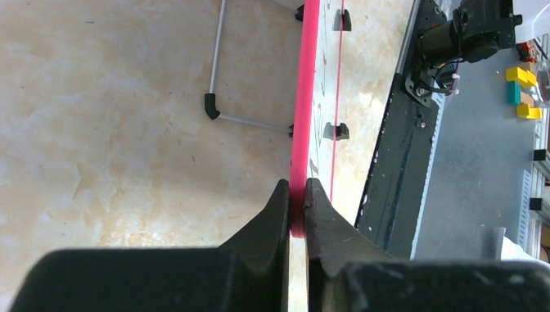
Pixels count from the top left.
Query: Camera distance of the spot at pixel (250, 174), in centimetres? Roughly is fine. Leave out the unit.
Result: 38
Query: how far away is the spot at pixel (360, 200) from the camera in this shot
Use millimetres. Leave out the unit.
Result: 468
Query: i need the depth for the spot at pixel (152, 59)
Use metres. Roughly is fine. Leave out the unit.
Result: 0.33
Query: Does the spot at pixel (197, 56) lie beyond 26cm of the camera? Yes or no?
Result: yes
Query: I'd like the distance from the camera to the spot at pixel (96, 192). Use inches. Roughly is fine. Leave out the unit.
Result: 12
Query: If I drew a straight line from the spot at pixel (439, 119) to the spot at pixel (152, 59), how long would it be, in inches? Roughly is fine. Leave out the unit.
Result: 19
